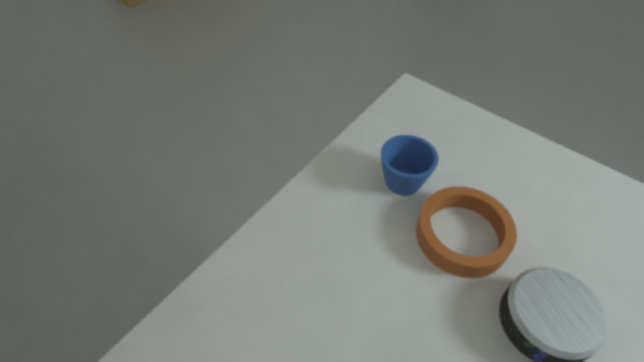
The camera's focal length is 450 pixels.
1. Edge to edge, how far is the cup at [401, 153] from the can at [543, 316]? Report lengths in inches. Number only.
5
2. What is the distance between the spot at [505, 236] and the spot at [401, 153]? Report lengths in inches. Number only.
6
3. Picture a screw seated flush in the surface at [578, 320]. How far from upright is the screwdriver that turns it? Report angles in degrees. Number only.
0
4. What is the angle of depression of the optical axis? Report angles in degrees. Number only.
51
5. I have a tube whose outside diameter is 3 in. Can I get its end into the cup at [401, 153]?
Nope.
